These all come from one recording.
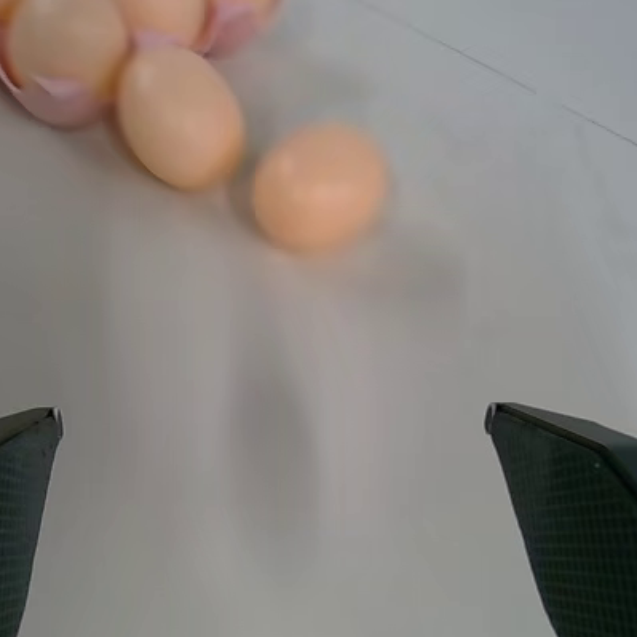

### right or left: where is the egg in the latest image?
Left.

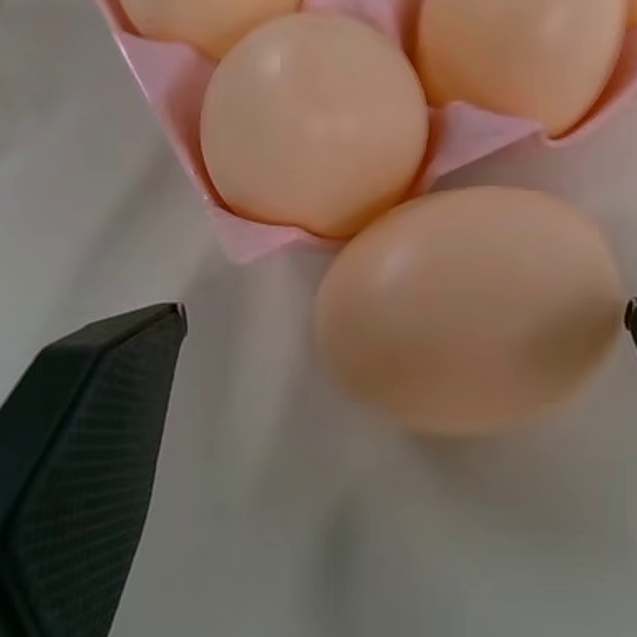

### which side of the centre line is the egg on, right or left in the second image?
Right.

